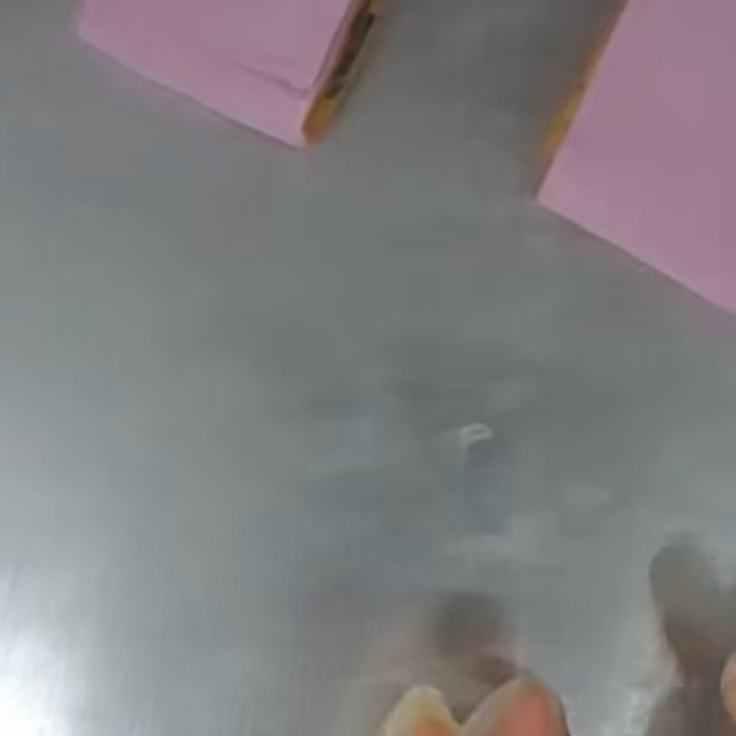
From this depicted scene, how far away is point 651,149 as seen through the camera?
0.910 feet

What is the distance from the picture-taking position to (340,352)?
29.6 centimetres

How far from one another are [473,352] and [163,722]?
4.38 inches

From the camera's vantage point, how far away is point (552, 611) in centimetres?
29.4

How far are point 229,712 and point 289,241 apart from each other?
0.11 meters

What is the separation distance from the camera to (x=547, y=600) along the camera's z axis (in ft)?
0.96

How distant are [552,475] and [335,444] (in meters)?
0.05

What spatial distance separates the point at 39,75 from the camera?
0.920ft

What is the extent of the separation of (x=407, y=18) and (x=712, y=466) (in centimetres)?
12.6

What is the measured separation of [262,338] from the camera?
0.29m

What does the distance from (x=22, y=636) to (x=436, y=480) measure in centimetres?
10.1

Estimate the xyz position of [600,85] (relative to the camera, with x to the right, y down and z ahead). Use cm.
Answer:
(5.1, -6.2, 27.5)

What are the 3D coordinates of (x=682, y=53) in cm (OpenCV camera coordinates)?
(6.8, -6.8, 27.1)

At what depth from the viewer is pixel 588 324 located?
11.48 inches

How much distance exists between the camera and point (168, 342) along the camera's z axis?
0.955 feet

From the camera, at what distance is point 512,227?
29.3 cm

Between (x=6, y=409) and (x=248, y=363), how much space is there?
0.06 metres

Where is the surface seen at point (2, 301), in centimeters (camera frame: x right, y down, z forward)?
(-8.2, -1.5, 28.3)
